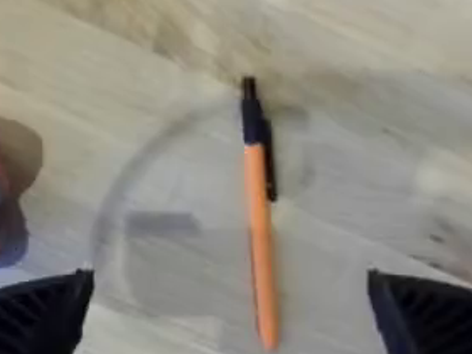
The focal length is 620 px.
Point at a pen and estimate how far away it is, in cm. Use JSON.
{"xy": [260, 182], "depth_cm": 32.1}
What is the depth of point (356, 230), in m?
0.334
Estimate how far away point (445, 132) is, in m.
0.325
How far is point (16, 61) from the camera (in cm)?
32.0
